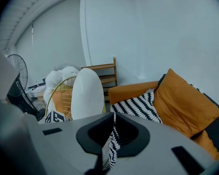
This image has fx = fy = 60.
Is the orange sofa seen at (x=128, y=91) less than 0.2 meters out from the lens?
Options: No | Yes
No
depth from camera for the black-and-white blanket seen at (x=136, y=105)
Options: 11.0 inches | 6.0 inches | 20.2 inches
20.2 inches
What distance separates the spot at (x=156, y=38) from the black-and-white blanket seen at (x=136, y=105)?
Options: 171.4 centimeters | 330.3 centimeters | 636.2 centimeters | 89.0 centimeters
89.0 centimeters
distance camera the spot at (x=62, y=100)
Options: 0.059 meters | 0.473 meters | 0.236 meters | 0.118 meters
0.473 meters
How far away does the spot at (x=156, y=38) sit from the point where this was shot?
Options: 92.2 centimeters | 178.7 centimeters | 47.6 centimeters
47.6 centimeters
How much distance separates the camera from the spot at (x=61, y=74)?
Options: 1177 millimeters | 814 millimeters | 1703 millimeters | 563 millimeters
563 millimeters
